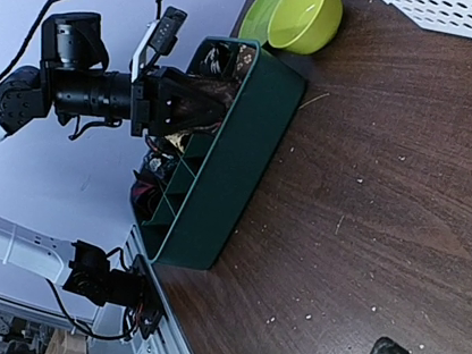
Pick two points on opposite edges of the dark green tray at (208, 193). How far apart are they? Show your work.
Real size ≈ 28.9 cm
Edges: (156, 261), (262, 48)
Size in the image = √((262 − 156)² + (261 − 48)²) = 238 px
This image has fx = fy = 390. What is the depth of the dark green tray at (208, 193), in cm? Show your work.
Depth = focal length × real size ÷ size in the image = 390 × 28.9 ÷ 238 = 47.4 cm
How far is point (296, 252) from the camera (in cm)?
36.9
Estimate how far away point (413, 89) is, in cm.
30.0
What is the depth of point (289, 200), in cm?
41.2
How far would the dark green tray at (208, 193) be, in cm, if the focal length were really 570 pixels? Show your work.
Depth = focal length × real size ÷ size in the image = 570 × 28.9 ÷ 238 = 69.2 cm
